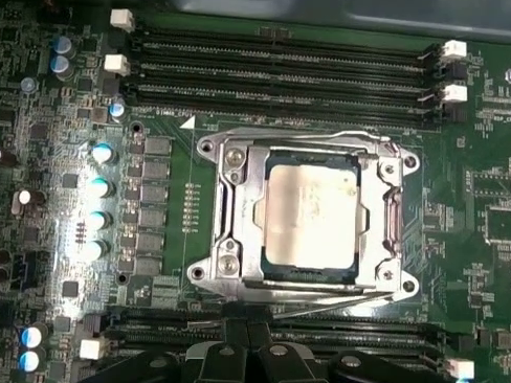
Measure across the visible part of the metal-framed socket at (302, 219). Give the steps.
Physical span ≈ 8.4 cm
Endpoints: (215, 218), (401, 222)
Apparent span = √((401 - 215)² + (222 - 218)²) = 186 px
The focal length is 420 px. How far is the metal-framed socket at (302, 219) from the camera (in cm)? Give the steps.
Distance from the camera = focal length · physical span / apparent span = 420 · 8.4 / 186 = 19.0 cm
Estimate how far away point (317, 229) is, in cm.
18.1
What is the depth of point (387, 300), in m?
0.185
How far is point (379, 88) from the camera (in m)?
0.197
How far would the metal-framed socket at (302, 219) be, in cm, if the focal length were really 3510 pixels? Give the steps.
Distance from the camera = focal length · physical span / apparent span = 3510 · 8.4 / 186 = 158.5 cm
